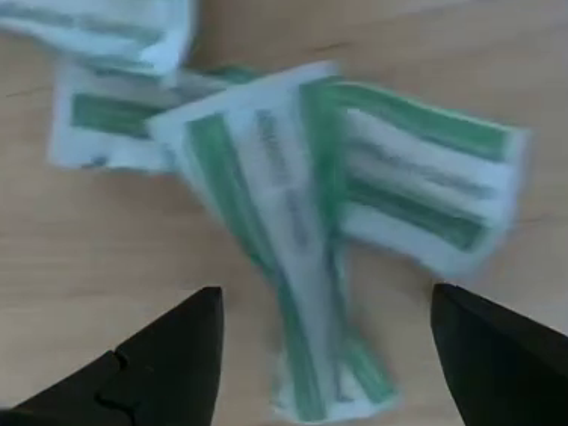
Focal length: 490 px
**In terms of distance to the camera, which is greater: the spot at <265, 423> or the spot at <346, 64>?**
spot at <265, 423>

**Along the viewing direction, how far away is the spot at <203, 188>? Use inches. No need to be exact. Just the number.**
4

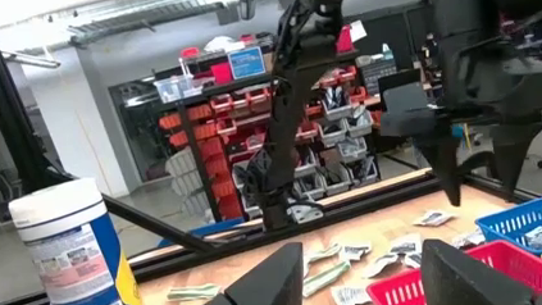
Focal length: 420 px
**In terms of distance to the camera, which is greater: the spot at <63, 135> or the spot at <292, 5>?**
spot at <63, 135>

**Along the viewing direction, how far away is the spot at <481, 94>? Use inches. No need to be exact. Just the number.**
13

